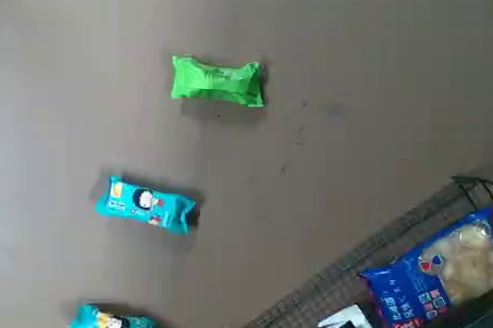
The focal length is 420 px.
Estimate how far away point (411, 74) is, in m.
0.575
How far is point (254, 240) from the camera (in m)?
0.607
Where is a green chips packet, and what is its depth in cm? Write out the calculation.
Position in the image: (198, 79)
Endpoints: (175, 77), (260, 85)
Span in pixels = √((260 - 175)² + (85 - 77)²) = 85 px
Real span ≈ 11.8 cm
Depth = focal length × real span / span in pixels = 420 × 11.8 / 85 = 58.3 cm
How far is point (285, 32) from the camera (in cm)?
58.0
